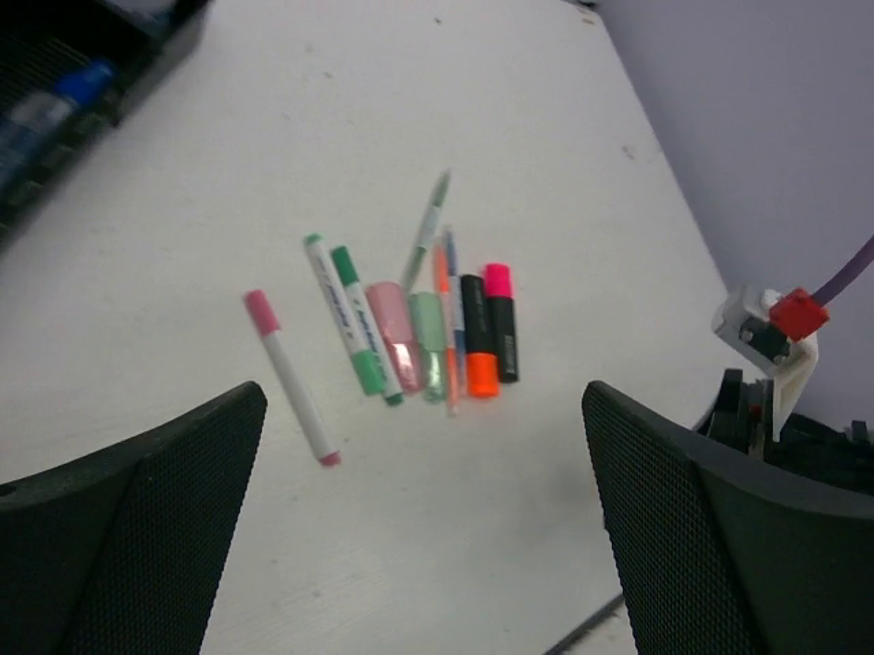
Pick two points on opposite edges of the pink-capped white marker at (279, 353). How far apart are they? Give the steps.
Physical size: about 12.2 cm
Edge pixels: (251, 293), (332, 466)
Size in the image = sqrt((332 - 251)^2 + (466 - 293)^2) = 191 px
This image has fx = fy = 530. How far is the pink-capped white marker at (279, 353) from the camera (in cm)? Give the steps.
Depth = focal length * physical size / size in the image = 530 * 12.2 / 191 = 33.9 cm
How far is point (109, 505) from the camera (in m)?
0.081
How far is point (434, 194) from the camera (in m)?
0.476
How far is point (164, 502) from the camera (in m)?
0.097
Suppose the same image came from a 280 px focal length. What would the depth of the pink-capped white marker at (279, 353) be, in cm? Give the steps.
Depth = focal length * physical size / size in the image = 280 * 12.2 / 191 = 17.9 cm
